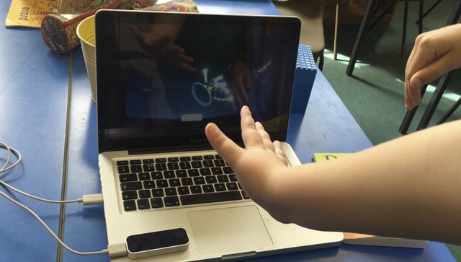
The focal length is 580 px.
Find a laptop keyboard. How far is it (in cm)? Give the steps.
Position in the image: (177, 182)
Edge pixels: (119, 182), (238, 182)
Span in the image = 238 − 119 = 119 px
Physical span ≈ 18.2 cm
Distance = focal length × physical span / span in the image = 580 × 18.2 / 119 = 88.7 cm
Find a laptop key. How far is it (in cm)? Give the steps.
Position in the image: (210, 198)
Edge pixels: (181, 200), (240, 195)
Span in the image = √((240 − 181)² + (200 − 195)²) = 59 px
Physical span ≈ 9.1 cm
Distance = focal length × physical span / span in the image = 580 × 9.1 / 59 = 89.5 cm
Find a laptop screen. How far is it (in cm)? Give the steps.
Position in the image: (189, 76)
Edge pixels: (97, 88), (294, 63)
Span in the image = √((294 − 97)² + (88 − 63)²) = 199 px
Physical span ≈ 32.1 cm
Distance = focal length × physical span / span in the image = 580 × 32.1 / 199 = 93.6 cm
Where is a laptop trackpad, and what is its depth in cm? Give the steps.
Position in the image: (228, 229)
Edge pixels: (192, 229), (266, 230)
Span in the image = √((266 − 192)² + (230 − 229)²) = 74 px
Physical span ≈ 10.8 cm
Distance = focal length × physical span / span in the image = 580 × 10.8 / 74 = 84.6 cm
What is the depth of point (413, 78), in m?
0.901
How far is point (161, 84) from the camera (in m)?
0.926
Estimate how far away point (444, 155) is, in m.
0.614
